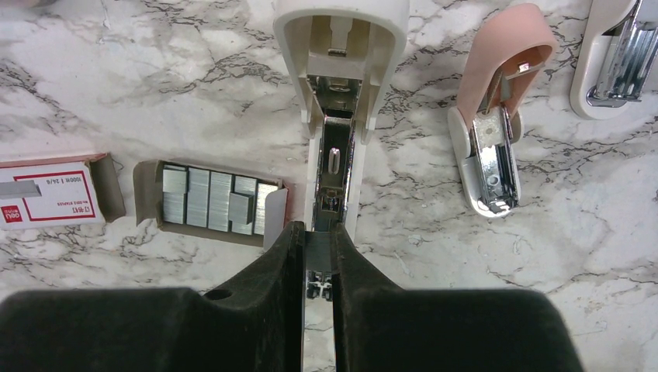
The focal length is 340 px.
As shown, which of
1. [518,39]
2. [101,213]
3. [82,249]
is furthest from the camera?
[82,249]

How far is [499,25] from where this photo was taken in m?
0.107

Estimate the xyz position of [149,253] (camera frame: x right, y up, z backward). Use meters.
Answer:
(-0.114, -0.042, -0.210)

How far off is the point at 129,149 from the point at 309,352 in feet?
0.557

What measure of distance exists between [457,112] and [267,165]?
103mm

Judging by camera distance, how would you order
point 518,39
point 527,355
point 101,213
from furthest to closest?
point 101,213
point 518,39
point 527,355

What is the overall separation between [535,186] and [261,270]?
0.163 m

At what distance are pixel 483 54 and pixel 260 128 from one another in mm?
116

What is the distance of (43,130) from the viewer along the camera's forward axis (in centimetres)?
19.2

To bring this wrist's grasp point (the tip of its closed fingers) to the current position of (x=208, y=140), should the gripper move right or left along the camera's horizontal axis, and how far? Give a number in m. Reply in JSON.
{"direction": "left", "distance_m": 0.063}

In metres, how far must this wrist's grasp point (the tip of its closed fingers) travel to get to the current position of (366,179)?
0.053

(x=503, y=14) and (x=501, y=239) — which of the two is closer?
(x=503, y=14)

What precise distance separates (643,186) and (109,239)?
312 mm

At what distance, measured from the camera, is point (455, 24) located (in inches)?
6.48

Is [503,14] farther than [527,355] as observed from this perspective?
Yes

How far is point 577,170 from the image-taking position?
18.1cm

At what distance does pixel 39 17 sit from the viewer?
6.89 inches

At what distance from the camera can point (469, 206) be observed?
7.48 inches

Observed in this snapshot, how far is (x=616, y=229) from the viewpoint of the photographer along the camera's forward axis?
18.9cm

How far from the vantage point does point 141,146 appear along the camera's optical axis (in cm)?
19.1

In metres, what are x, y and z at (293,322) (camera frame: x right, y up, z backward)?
(-0.010, -0.036, -0.089)

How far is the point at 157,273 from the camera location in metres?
0.214

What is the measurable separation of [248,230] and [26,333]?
0.163 meters

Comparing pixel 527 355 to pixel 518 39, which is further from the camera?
pixel 518 39

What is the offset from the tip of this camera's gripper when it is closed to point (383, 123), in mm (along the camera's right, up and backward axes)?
(33, 53, -31)

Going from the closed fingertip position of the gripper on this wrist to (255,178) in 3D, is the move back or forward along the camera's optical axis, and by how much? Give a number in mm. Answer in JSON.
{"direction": "forward", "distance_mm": 36}

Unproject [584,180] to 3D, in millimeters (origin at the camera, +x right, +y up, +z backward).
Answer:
(139, 4, -182)
